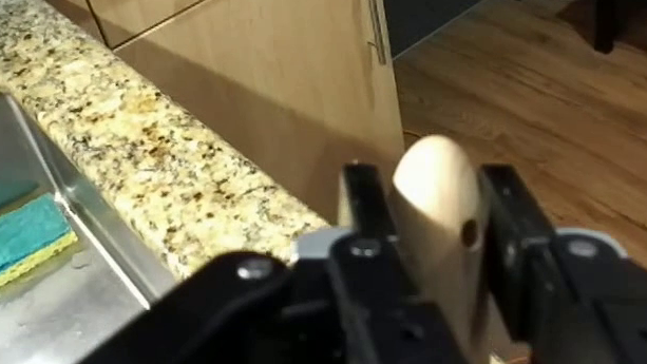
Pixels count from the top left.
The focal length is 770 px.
The image puts the wooden spoon near (435, 219) at a depth of 158 mm.
From the viewpoint of this photo, the point at (361, 196) is 151 mm away.
The front-to-back separation from the point at (252, 65) back to the point at (552, 213) is 387 mm.
The point at (153, 120) has a depth from the camera of 606 mm.
From the viewpoint of this photo, the point at (168, 259) is 499 mm away.
The point at (552, 213) and the wooden spoon near (435, 219) sit about 1471 mm from each other.
Measured from the camera, the closer of the point at (55, 31) and the point at (446, 280) is the point at (446, 280).
